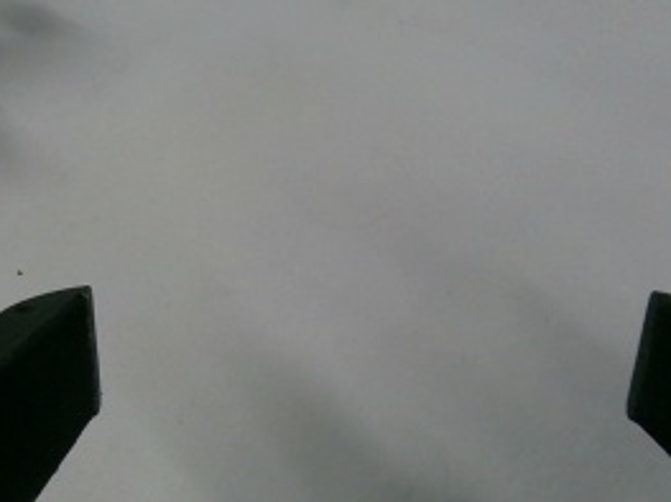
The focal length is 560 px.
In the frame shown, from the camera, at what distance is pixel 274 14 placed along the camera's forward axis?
11.21 inches

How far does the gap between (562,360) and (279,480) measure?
0.274 ft

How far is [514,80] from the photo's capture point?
0.220m

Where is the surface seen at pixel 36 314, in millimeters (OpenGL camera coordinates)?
(-42, -9, -75)

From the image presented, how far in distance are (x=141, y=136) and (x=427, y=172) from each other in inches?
5.21

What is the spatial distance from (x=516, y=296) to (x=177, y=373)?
107 millimetres

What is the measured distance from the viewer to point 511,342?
0.159 m

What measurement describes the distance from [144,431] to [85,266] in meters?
0.077

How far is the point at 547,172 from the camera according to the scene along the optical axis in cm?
19.1

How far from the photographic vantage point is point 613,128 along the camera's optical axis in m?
0.196

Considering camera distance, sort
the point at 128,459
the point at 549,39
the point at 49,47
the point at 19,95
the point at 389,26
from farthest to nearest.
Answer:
the point at 49,47
the point at 19,95
the point at 389,26
the point at 549,39
the point at 128,459

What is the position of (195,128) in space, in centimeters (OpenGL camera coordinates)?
(-6.2, 5.4, -24.4)

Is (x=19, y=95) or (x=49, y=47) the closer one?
(x=19, y=95)

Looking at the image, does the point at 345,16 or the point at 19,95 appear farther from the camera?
the point at 19,95

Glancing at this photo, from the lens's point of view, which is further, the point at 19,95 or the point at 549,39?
the point at 19,95

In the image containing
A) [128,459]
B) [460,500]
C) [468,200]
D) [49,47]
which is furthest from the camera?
[49,47]

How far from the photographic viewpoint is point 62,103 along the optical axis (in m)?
0.280

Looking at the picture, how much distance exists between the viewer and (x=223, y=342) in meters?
0.178

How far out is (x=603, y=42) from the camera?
0.222 meters

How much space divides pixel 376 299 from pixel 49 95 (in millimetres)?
222

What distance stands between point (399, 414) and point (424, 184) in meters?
0.083

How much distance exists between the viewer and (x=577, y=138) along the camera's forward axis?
7.73 inches

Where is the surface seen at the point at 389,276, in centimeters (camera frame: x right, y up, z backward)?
(1.7, -0.8, -18.0)
